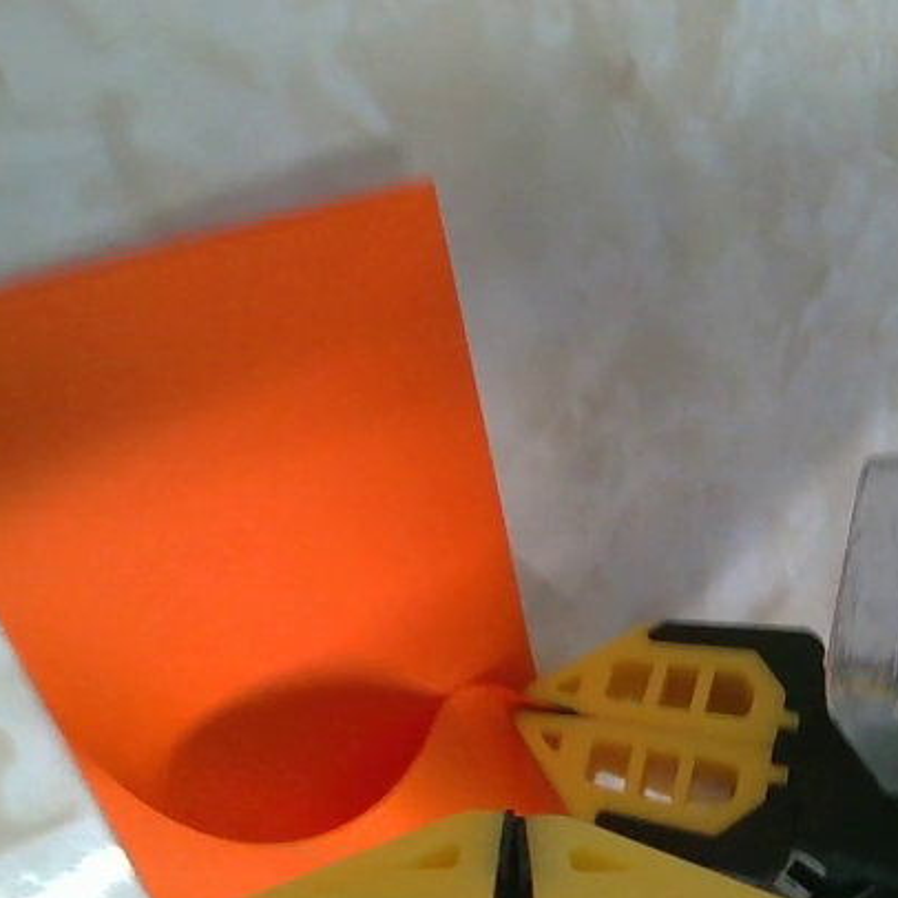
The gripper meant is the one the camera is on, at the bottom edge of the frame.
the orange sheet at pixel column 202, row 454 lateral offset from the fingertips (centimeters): left: 5.4
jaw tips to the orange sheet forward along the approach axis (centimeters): 7.0
